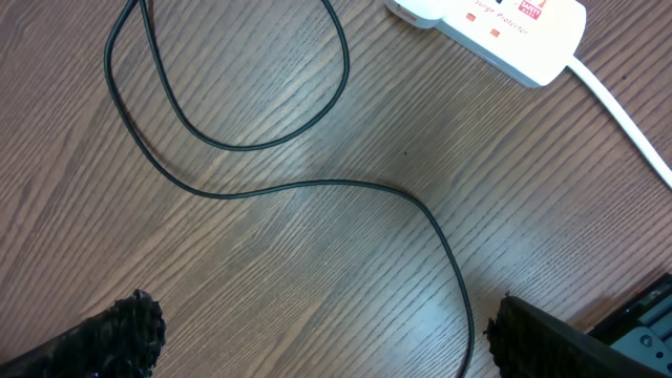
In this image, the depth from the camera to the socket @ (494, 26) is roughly 25.8 cm.
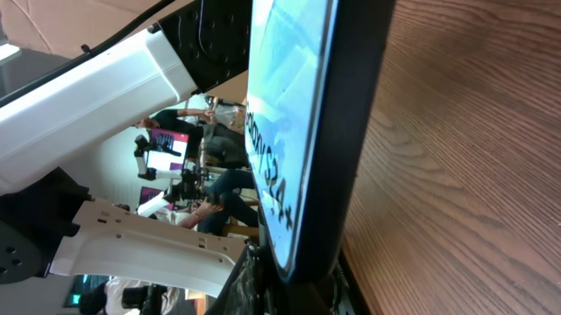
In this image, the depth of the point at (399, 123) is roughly 38.1 cm.
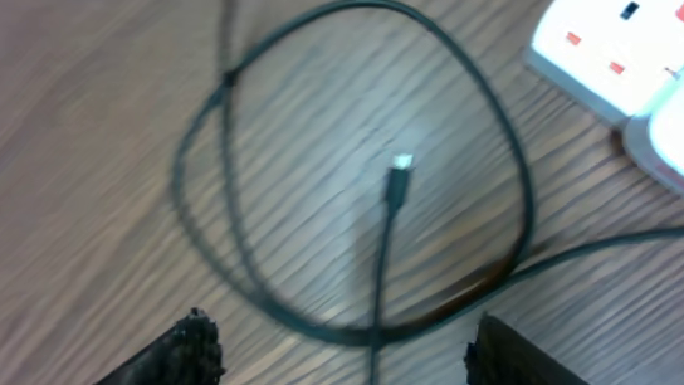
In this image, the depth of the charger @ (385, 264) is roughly 22.1 cm.
